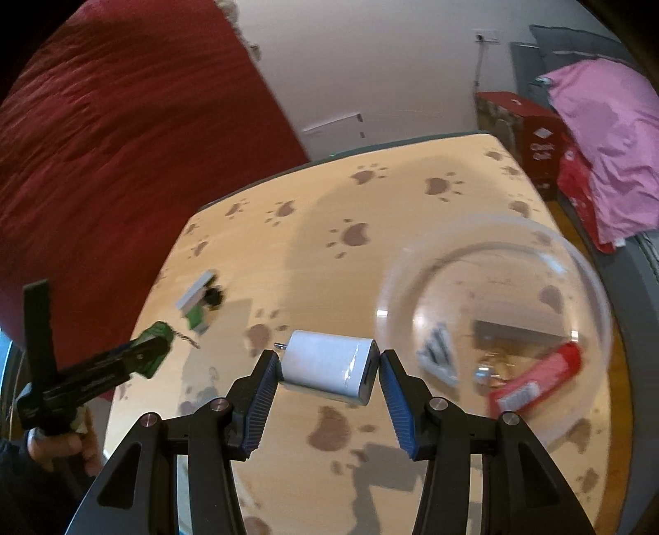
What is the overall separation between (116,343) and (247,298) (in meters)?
0.39

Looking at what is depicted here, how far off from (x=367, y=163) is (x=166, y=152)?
24.12 inches

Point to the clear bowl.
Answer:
[494, 325]

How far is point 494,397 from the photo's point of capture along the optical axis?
0.478 ft

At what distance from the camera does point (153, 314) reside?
0.44 meters

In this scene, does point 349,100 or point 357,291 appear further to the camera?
point 349,100

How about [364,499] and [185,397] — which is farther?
[185,397]

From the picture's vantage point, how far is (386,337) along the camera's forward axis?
22.5cm

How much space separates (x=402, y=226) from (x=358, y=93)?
1448 mm

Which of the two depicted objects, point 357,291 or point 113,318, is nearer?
point 357,291

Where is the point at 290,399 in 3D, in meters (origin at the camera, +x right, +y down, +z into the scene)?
(-0.041, 0.109, 0.238)

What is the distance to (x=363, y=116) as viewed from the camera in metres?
1.33

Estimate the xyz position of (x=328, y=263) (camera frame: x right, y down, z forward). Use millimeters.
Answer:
(-3, -34, 317)

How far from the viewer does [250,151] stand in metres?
0.99

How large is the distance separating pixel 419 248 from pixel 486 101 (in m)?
1.36

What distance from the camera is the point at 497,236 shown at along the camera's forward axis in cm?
23.7

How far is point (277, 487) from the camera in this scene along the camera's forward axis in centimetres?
18.7

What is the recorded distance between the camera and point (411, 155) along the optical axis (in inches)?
15.00

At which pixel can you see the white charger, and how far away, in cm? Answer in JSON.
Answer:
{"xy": [330, 366], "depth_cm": 10.9}
